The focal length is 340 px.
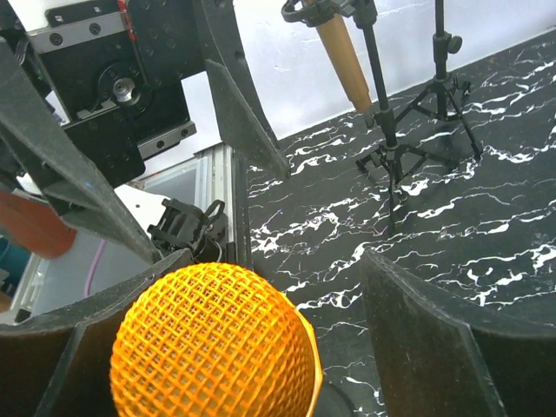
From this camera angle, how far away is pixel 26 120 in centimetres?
15.1

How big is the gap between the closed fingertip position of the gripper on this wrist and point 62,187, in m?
0.12

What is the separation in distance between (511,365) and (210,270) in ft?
0.22

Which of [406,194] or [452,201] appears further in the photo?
[406,194]

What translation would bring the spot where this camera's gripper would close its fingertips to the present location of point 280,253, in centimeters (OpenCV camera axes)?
(0.4, 4.9, 42.0)

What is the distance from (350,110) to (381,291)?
2.086 ft

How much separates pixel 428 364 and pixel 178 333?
60mm

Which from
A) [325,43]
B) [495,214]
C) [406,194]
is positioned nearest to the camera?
[325,43]

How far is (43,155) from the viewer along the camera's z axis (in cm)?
15.5

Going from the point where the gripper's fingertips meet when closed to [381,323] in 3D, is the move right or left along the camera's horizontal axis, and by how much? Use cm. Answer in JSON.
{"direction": "right", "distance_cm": 3.7}

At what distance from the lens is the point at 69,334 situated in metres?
0.06

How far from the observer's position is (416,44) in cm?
65.1

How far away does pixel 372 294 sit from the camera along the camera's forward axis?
0.419 feet

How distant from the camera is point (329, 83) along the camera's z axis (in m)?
0.70

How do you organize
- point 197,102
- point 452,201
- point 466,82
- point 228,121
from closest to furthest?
1. point 228,121
2. point 452,201
3. point 466,82
4. point 197,102

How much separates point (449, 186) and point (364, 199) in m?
0.13

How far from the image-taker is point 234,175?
729mm

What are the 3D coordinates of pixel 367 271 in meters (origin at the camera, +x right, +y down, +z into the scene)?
(0.035, 0.024, 0.135)

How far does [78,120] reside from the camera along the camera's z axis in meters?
0.19

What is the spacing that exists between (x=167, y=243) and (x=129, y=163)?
28.8 cm

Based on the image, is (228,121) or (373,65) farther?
(373,65)

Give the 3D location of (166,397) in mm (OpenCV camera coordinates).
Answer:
(-24, 40, 72)

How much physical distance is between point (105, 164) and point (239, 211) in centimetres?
45.4

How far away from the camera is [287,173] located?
21.4cm

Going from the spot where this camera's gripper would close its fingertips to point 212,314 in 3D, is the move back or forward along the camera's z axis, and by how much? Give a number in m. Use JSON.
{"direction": "back", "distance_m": 0.068}

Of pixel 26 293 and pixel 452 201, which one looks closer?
pixel 452 201

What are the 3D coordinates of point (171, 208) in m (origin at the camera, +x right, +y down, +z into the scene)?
(-0.160, -0.005, 0.508)
